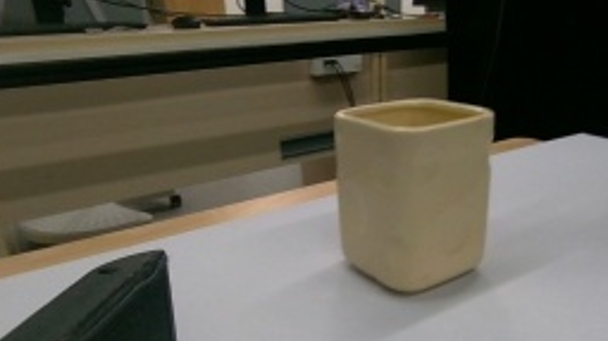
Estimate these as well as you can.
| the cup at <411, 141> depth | 29 cm. |
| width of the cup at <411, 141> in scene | 10 cm. |
